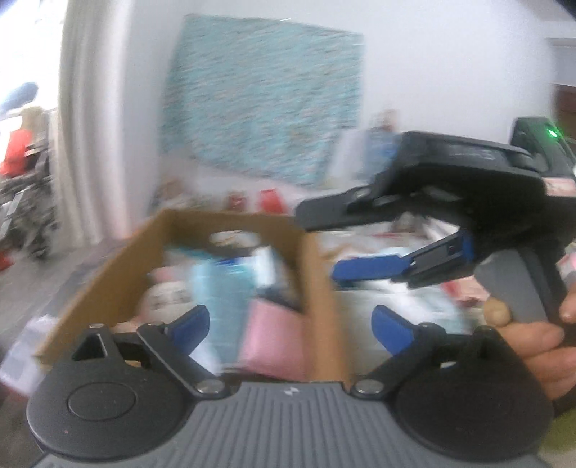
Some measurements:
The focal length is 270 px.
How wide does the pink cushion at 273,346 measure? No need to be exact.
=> 77 mm
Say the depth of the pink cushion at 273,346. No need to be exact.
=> 308 mm
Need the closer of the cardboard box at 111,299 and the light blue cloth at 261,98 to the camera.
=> The cardboard box
